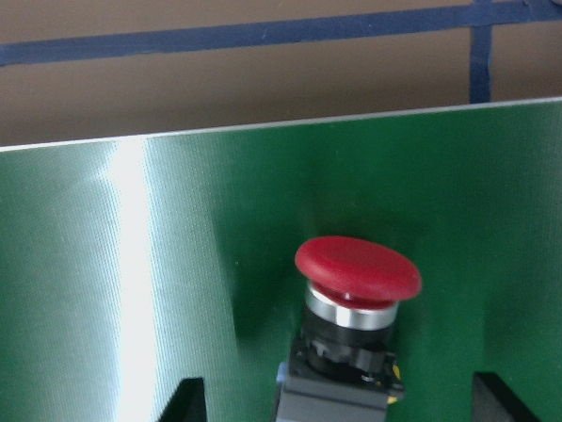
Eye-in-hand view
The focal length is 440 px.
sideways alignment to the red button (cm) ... 1 right
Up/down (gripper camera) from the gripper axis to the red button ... up
